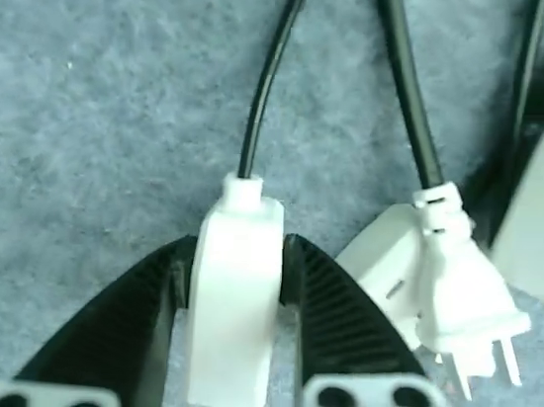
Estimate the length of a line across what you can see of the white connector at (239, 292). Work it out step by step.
Actual size ≈ 2.2 cm
Edge pixels: (191, 286), (278, 297)
Size in pixels = √((278 - 191)² + (297 - 286)²) = 88 px
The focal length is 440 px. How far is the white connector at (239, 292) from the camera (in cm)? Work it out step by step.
Distance = focal length × actual size / size in pixels = 440 × 2.2 / 88 = 11.0 cm
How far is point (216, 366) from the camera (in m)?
0.11
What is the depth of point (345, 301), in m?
0.10
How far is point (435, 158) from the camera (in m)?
0.12
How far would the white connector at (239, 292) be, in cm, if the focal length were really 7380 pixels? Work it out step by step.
Distance = focal length × actual size / size in pixels = 7380 × 2.2 / 88 = 184.5 cm
